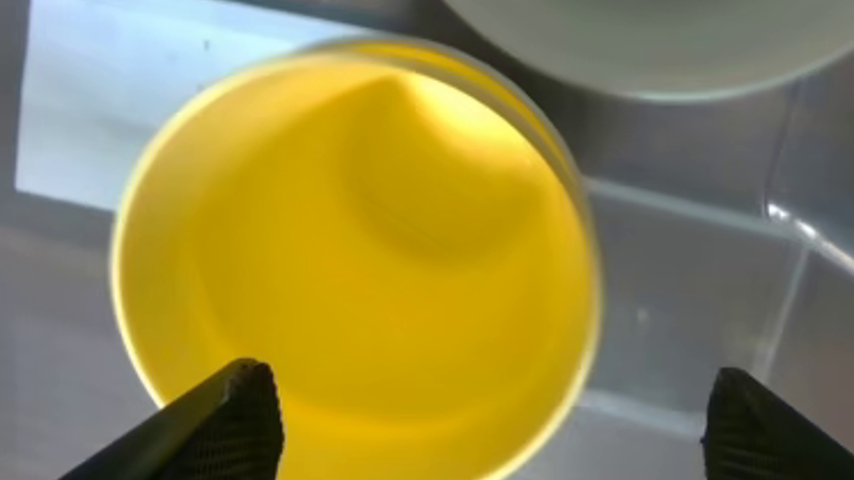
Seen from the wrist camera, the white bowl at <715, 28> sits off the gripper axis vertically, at 28 millimetres up.
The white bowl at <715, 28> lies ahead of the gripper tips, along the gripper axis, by 92 millimetres.
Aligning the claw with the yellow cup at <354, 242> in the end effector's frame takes 36 millimetres left and 36 millimetres down.
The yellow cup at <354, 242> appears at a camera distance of 206 millimetres.
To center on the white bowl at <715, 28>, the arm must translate right.
